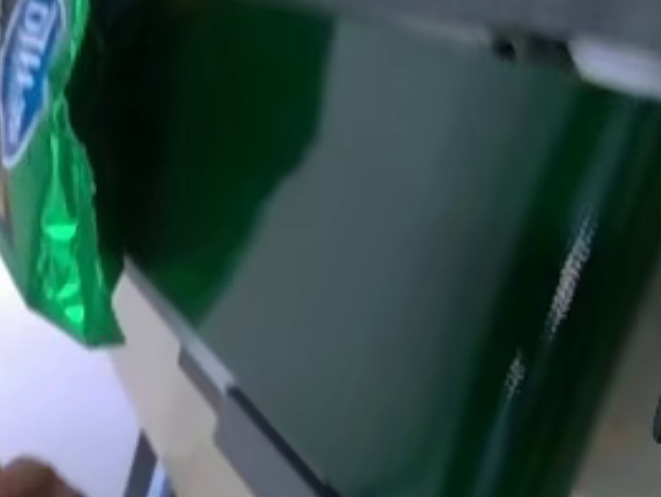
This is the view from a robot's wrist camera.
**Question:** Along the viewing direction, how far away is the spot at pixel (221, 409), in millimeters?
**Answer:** about 209 mm

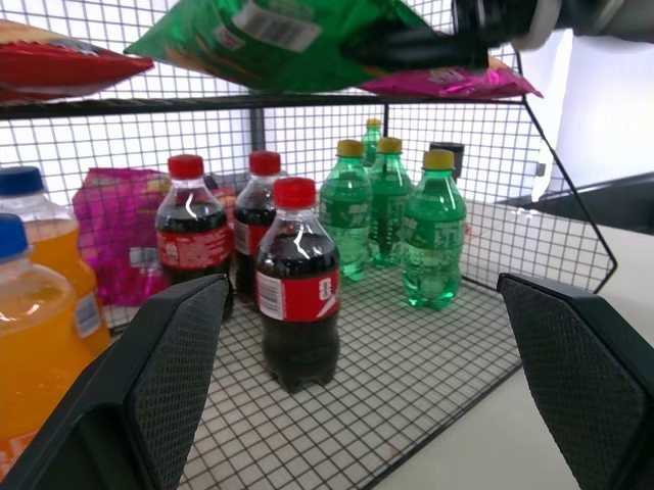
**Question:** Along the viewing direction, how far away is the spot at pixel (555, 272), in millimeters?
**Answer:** about 500 mm

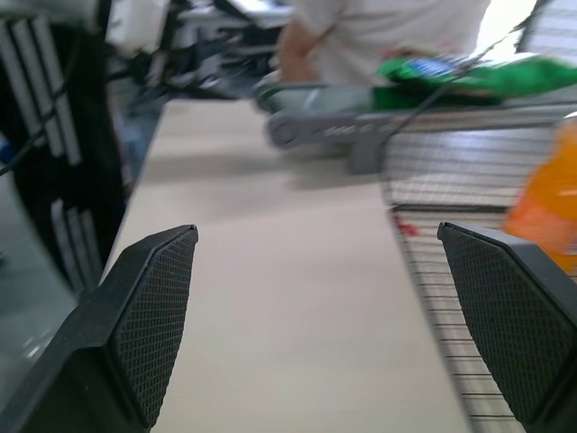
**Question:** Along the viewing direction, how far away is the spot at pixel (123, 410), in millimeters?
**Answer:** about 62 mm

